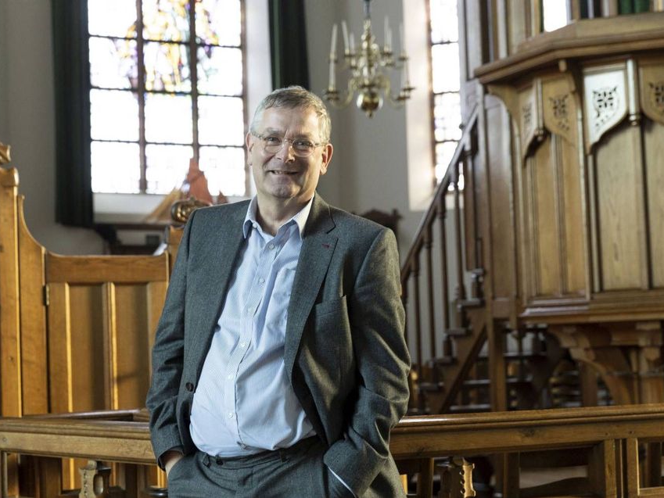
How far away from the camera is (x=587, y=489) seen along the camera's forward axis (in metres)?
3.03

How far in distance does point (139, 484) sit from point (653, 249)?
329 centimetres

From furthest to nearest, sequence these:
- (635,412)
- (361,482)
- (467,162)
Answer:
1. (467,162)
2. (635,412)
3. (361,482)

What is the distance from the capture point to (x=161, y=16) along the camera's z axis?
13641 mm

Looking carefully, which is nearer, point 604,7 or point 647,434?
point 647,434

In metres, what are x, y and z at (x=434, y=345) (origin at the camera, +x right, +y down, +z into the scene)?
(0.73, 0.69, 7.77)

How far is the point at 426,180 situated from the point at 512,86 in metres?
7.17

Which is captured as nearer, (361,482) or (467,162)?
(361,482)

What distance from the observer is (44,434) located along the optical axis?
2.97 m

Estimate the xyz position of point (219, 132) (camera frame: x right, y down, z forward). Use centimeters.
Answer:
(-144, -149, 1385)

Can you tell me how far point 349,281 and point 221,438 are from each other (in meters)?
0.41

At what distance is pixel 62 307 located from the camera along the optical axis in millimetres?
4762

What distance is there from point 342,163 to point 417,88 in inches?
53.1

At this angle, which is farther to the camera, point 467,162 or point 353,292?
point 467,162

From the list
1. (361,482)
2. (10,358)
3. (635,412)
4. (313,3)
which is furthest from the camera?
(313,3)

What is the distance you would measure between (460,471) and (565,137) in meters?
3.31

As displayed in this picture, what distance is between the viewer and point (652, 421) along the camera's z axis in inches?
117

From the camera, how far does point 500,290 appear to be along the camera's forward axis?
6.82 m

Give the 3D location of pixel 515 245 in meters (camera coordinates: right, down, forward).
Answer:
(1.07, -0.02, 6.32)

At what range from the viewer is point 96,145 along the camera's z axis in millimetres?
12985

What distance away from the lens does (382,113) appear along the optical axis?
13492 millimetres

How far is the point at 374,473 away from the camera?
7.11ft

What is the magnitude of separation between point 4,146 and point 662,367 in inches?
136
